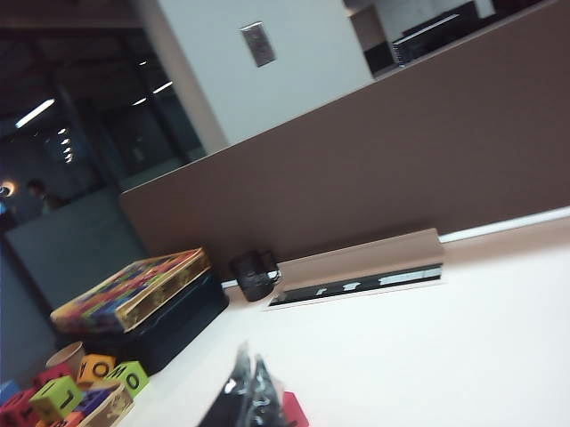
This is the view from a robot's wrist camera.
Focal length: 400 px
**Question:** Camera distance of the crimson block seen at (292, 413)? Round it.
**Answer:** Somewhere near 0.50 metres.

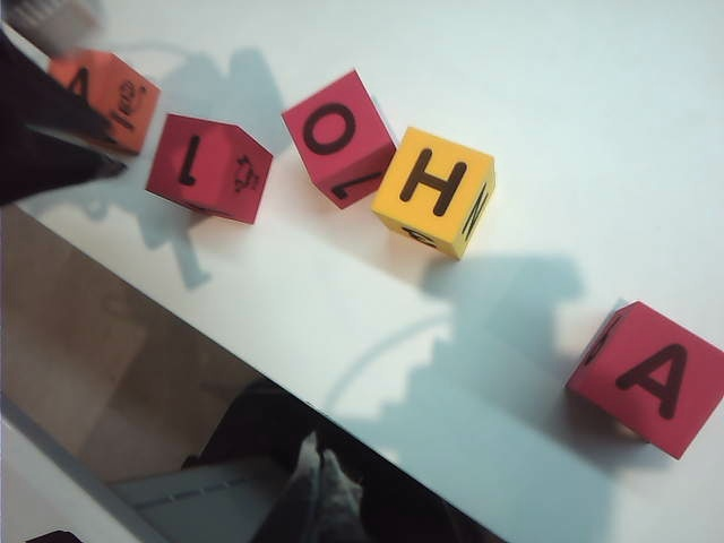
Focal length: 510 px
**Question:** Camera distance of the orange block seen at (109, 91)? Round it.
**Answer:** Somewhere near 0.35 metres.

